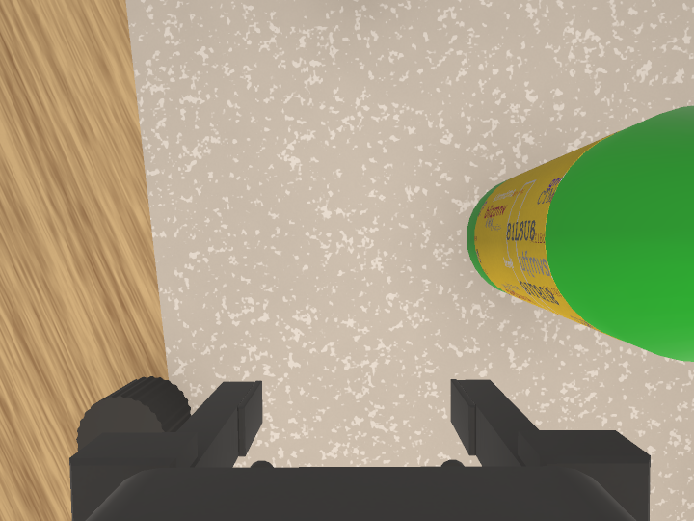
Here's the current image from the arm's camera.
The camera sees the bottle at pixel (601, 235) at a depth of 3.2 in.
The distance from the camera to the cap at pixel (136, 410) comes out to 6.8 in.
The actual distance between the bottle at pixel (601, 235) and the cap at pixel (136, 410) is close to 6.7 in.
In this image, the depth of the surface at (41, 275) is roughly 7.9 in.
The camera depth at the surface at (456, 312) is 7.4 in.
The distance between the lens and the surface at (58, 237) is 7.8 in.
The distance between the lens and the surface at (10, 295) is 7.9 in.
